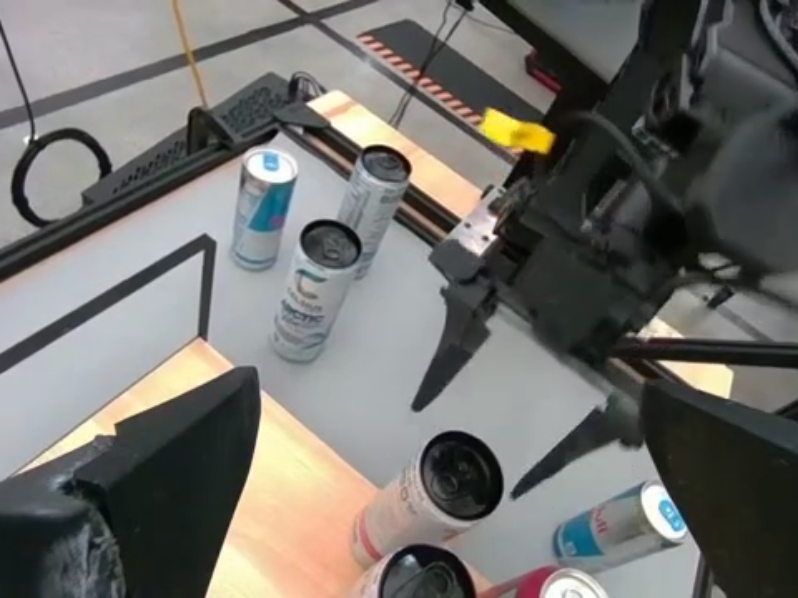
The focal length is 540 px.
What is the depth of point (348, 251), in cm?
45.8
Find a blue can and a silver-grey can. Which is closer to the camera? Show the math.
Blue can: at (268, 165), depth ~ 51.8 cm
Silver-grey can: at (328, 251), depth ~ 45.1 cm
Compare the depths: 45.1 < 51.8
Answer: silver-grey can
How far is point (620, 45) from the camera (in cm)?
98.4
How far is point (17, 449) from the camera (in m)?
0.38
